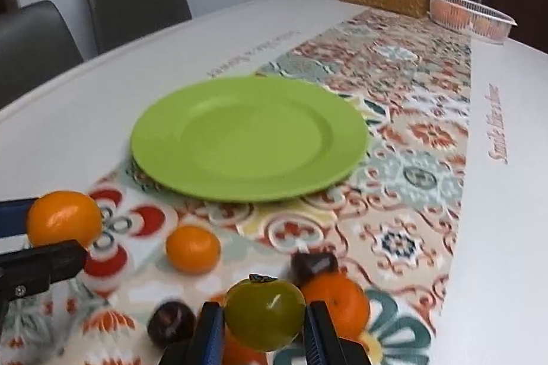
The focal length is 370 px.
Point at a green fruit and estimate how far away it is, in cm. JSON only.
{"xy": [263, 306], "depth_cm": 11.3}
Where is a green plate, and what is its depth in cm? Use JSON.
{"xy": [253, 137], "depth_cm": 34.0}
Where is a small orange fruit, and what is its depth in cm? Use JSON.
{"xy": [62, 215], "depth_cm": 14.1}
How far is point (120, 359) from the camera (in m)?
0.183
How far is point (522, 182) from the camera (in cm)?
30.9
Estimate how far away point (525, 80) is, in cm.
56.0
